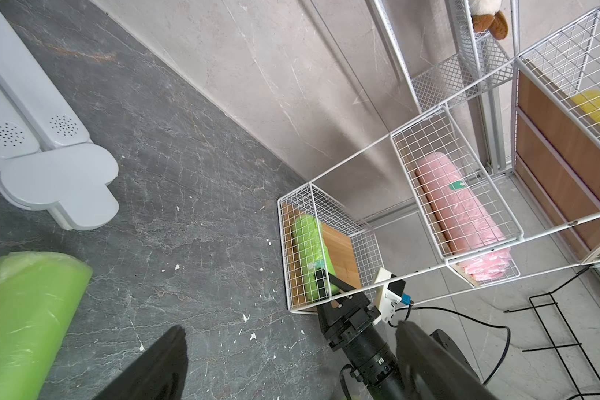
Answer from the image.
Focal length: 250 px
(1) how far do my fingers have to go to hit the green roll @ x=2, y=343, each way
Use a full sentence.
Solution: My fingers reach the green roll @ x=2, y=343 once I move 6.6 inches to the left, 1.7 inches down and 1.2 inches forward.
(2) Robot, how far forward along the gripper's axis is the outermost pink roll @ x=466, y=222 from your fingertips? Use a full sentence.
Solution: The outermost pink roll @ x=466, y=222 lies ahead of the gripper tips, along the gripper axis, by 7.3 inches.
(3) Sideways, where's the outermost pink roll @ x=466, y=222 compared to the fingertips? Use a full sentence.
Solution: For the fingers to line up with the outermost pink roll @ x=466, y=222, the hand should shift 8.1 inches to the right.
